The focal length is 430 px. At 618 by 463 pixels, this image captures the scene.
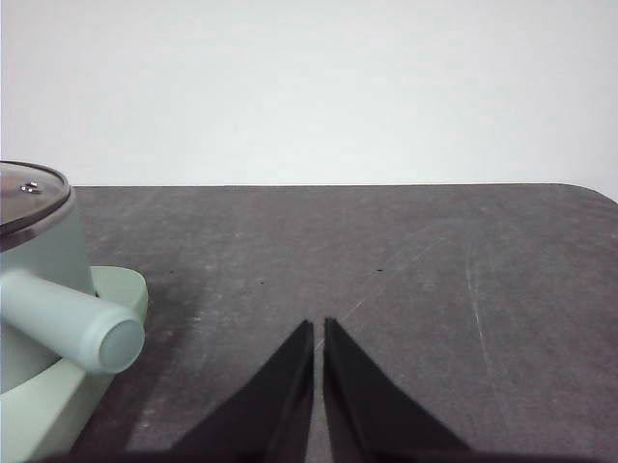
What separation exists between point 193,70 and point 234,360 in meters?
0.491

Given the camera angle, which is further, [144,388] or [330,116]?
[330,116]

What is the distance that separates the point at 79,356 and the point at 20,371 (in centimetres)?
8.7

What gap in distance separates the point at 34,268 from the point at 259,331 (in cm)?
18.5

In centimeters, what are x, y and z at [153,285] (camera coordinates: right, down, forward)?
(-16.6, 5.7, 44.3)

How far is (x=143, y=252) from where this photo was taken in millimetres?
512

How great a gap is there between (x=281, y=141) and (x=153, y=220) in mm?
241

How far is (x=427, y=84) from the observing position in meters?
0.671

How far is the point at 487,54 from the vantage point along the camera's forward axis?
25.67 inches

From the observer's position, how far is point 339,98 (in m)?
0.682

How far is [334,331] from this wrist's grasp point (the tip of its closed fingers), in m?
0.012

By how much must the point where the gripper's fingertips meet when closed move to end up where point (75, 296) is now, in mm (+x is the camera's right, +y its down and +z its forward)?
(-115, 2, 84)

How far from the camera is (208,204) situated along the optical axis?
0.653m

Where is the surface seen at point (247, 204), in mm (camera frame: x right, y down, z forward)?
(-104, -39, 658)

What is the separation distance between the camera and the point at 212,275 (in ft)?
1.515

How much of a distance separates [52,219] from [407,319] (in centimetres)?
28.5

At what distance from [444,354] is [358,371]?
282mm

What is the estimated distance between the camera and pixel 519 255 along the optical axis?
0.501 meters

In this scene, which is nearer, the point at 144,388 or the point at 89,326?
the point at 89,326

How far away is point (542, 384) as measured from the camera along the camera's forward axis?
31.7 cm

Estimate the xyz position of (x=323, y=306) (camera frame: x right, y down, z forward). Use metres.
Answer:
(0.007, 0.072, 0.408)

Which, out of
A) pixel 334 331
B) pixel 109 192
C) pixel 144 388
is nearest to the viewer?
pixel 334 331

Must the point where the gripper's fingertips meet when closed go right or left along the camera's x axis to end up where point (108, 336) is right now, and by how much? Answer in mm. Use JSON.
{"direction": "left", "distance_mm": 91}

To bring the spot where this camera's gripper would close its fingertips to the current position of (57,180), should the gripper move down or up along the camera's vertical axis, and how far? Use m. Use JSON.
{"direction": "up", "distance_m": 0.062}

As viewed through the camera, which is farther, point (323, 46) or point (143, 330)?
point (323, 46)

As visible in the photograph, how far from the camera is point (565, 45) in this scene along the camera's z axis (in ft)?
2.114

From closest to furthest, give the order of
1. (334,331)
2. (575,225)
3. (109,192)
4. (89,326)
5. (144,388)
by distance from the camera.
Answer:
(334,331), (89,326), (144,388), (575,225), (109,192)
